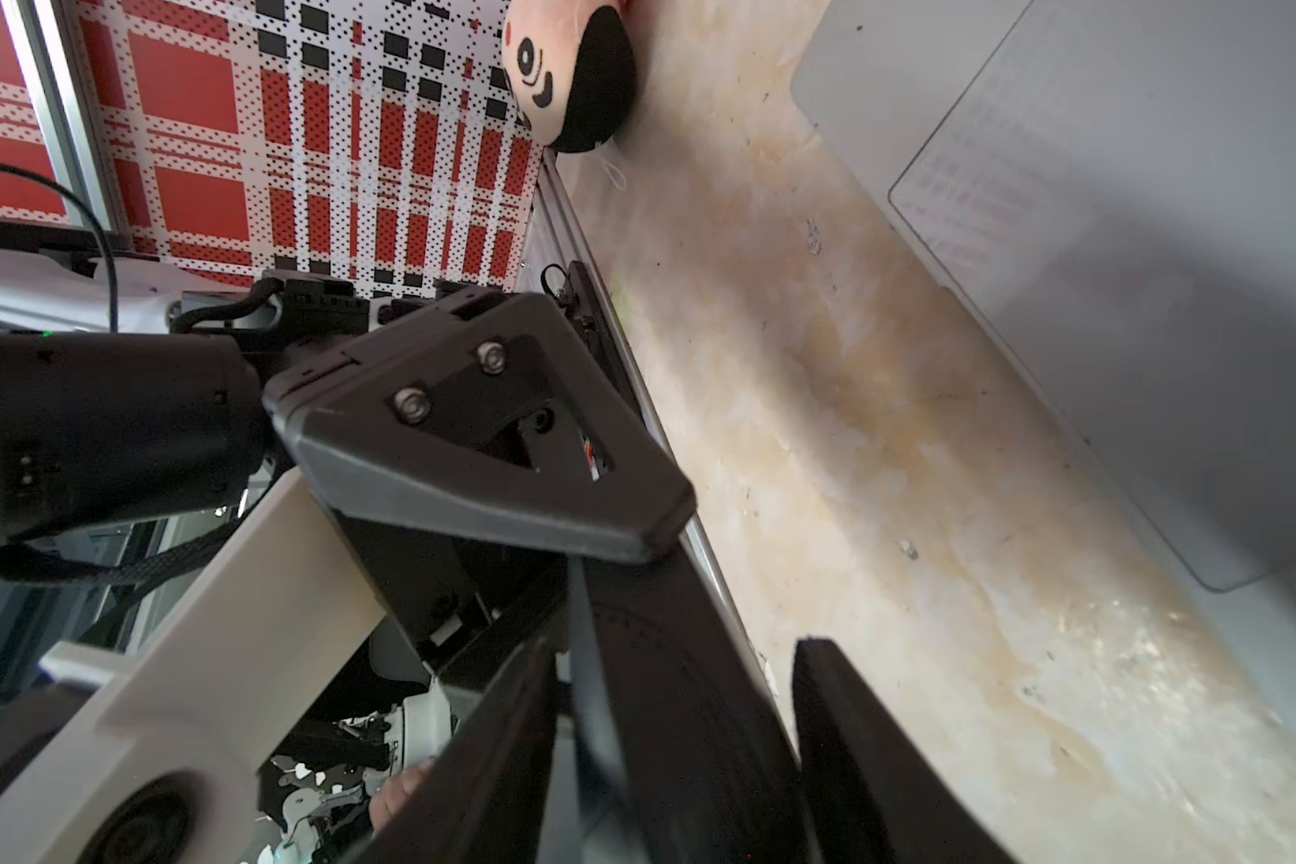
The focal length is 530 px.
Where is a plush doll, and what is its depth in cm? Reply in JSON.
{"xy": [570, 63], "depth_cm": 36.2}
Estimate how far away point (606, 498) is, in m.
0.094
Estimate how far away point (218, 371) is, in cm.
16.8
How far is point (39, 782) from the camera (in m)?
0.089
